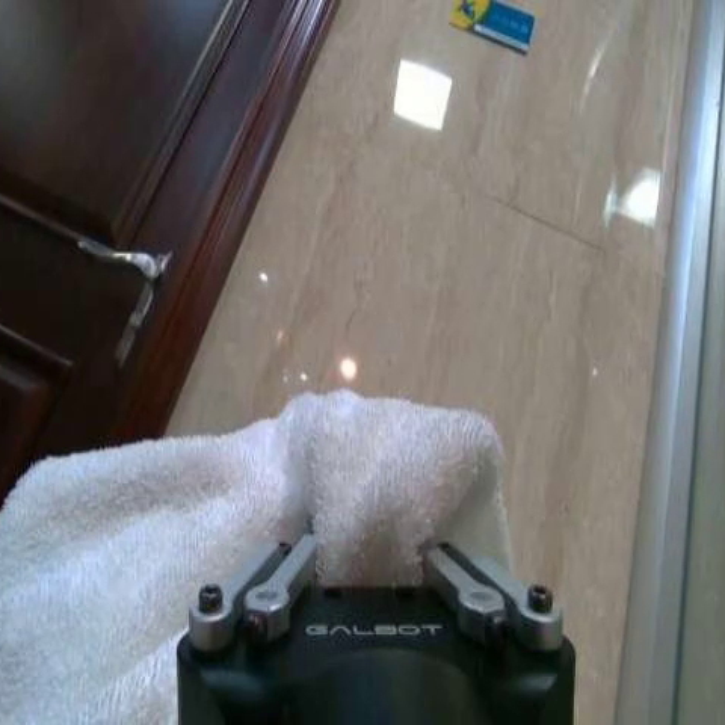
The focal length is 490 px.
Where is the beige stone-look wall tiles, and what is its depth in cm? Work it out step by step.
Position in the image: (479, 272)
Opposite edges: (213, 314), (654, 364)
Size in pixels = sqrt((654 - 213)^2 + (364 - 314)^2) = 444 px
True size ≈ 54.2 cm
Distance = focal length * true size / size in pixels = 490 * 54.2 / 444 = 59.8 cm
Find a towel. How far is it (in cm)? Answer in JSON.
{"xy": [224, 515], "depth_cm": 19.1}
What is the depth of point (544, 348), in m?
0.595
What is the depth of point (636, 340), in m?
0.604
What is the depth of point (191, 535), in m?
0.188
